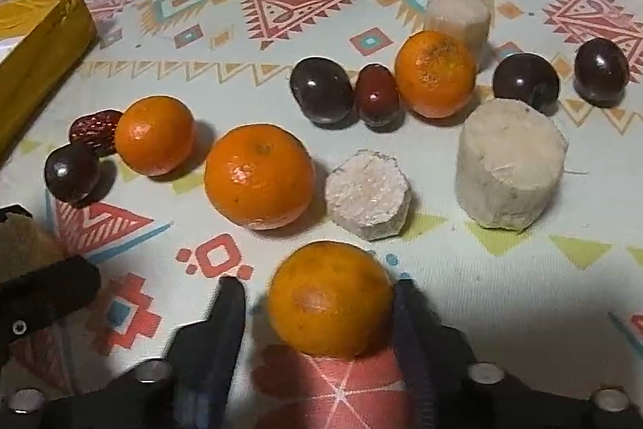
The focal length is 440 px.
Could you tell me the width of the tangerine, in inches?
1.3 inches.
